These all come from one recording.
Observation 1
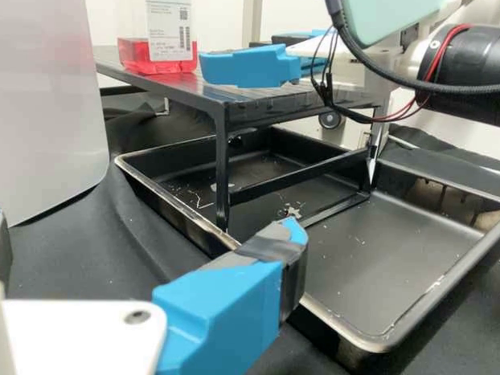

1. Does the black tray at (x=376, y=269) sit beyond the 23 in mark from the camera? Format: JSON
{"answer": false}
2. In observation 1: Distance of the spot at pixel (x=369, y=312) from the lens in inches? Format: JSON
{"answer_in": 11.1}
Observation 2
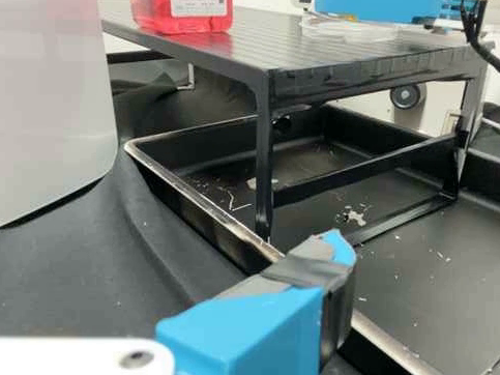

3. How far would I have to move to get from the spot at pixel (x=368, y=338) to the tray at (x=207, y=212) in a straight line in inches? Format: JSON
{"answer_in": 6.2}
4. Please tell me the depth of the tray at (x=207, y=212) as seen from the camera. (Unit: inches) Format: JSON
{"answer_in": 13.4}
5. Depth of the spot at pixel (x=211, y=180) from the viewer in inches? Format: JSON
{"answer_in": 18.7}
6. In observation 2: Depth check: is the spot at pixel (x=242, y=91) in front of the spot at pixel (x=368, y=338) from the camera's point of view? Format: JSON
{"answer": false}
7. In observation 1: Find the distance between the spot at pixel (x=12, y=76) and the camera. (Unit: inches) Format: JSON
{"answer_in": 13.0}
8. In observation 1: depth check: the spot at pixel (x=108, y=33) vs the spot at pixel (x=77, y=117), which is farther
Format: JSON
{"answer": "spot at pixel (x=108, y=33)"}
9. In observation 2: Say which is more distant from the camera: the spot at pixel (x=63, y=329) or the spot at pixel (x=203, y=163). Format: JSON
{"answer": "spot at pixel (x=203, y=163)"}
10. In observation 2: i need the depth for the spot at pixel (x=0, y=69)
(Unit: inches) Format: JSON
{"answer_in": 13.8}
